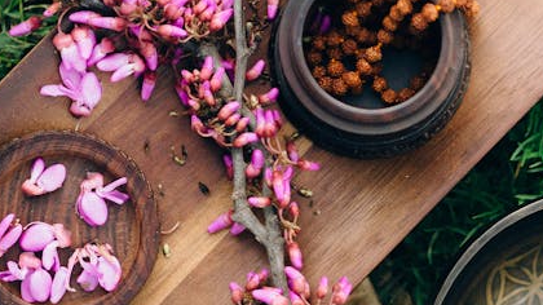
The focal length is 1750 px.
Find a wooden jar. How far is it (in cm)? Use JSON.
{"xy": [367, 106], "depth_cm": 67.5}
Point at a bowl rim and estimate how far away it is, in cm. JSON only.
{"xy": [472, 256], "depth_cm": 66.6}
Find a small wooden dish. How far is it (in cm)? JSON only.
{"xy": [58, 207], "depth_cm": 66.9}
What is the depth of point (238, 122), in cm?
66.1
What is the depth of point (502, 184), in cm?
74.5
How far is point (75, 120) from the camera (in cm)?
67.6
